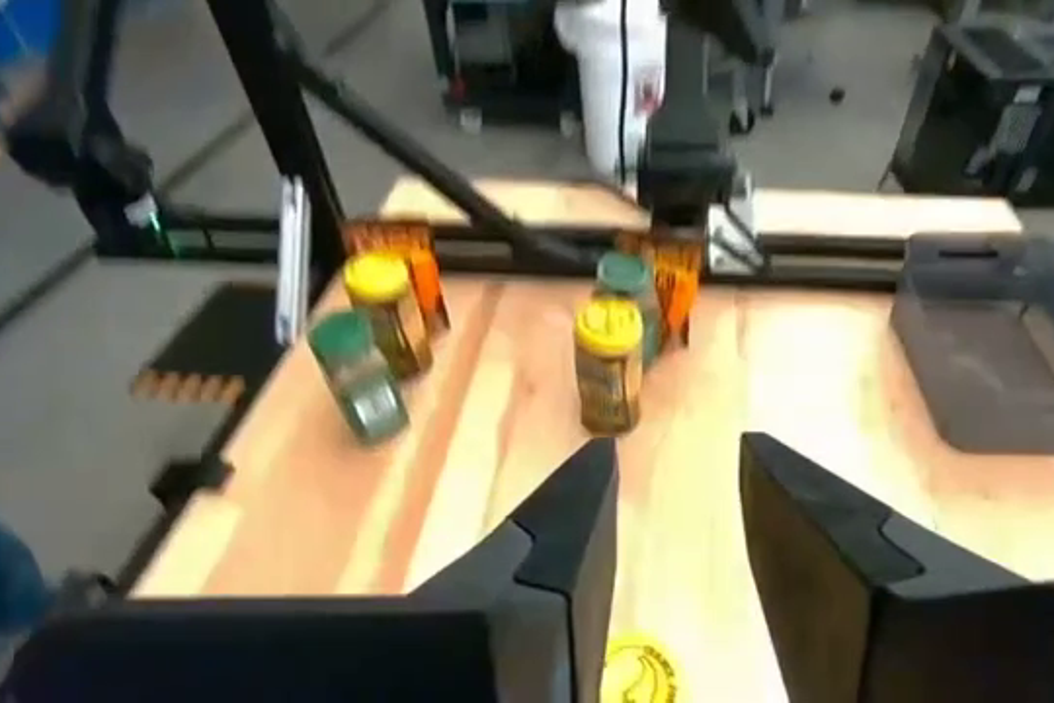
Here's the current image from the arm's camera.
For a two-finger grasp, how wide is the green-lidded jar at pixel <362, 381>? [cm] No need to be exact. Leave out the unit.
4
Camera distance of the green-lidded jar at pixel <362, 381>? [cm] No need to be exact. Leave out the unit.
47
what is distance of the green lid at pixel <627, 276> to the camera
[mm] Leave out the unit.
487
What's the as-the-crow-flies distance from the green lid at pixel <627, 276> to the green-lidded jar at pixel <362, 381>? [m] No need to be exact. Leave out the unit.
0.21
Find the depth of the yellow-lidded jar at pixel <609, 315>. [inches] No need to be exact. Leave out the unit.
18
